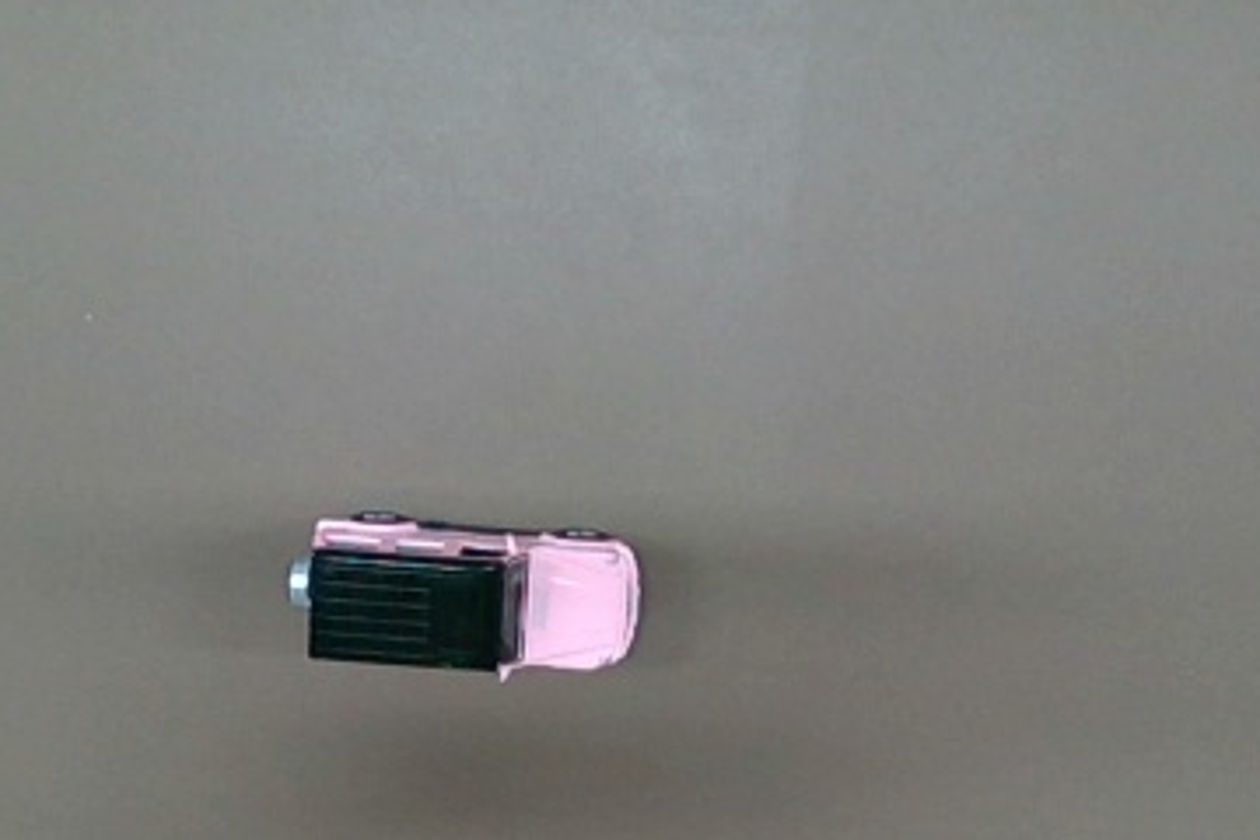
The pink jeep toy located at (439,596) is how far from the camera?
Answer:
Somewhere near 0.492 m.
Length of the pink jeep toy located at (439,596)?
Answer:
0.130 m or so.
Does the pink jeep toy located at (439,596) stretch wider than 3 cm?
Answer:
yes
